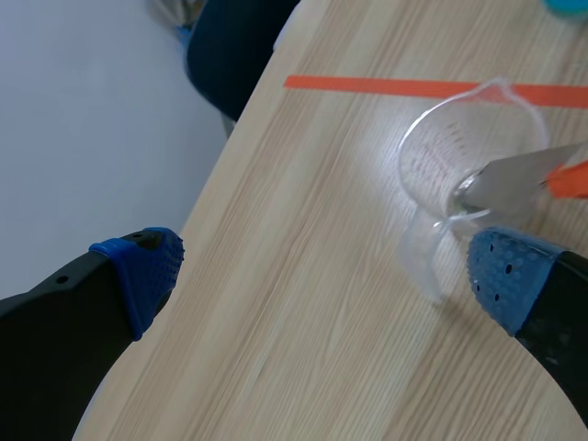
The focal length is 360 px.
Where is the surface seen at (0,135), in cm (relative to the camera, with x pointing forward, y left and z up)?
(75.0, 62.2, 19.5)

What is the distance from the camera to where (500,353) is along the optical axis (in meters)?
0.264

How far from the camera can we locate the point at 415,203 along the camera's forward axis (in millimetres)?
249

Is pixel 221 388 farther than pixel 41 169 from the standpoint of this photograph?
No

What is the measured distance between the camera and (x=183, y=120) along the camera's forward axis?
1442 mm

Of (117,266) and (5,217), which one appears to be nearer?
(117,266)

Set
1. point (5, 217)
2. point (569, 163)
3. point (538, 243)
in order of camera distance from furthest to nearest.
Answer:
point (5, 217)
point (569, 163)
point (538, 243)

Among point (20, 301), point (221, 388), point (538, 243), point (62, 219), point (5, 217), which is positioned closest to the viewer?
point (20, 301)

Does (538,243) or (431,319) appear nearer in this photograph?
(538,243)

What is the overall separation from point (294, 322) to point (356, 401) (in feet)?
0.332

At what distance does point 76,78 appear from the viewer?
42.19 inches

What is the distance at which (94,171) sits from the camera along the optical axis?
906 millimetres

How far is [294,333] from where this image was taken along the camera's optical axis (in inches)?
14.87

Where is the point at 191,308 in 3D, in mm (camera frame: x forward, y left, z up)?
(487, 142, -108)

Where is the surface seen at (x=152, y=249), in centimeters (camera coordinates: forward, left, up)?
(9.8, 3.9, -0.6)

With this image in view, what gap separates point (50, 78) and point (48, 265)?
1.991ft

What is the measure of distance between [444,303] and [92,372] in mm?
277

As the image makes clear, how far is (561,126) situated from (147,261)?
0.331 m

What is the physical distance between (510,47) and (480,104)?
14.3 cm

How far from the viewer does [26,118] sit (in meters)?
0.839

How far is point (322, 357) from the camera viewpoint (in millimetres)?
349

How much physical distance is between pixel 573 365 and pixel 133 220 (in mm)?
969

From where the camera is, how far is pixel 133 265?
92mm
